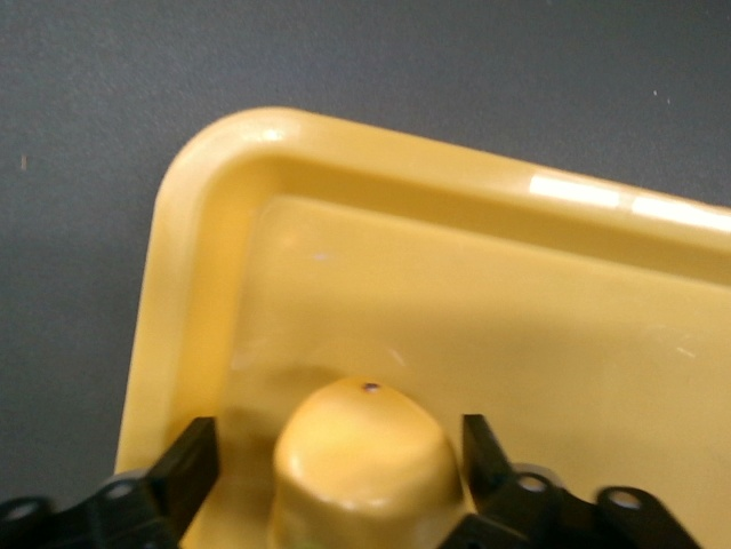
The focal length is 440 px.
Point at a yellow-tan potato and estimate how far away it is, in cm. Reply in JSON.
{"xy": [366, 459], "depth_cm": 13.2}
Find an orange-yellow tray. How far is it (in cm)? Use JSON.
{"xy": [207, 287], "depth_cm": 15.0}
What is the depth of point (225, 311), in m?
0.162
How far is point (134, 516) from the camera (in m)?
0.095
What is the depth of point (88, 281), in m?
0.164
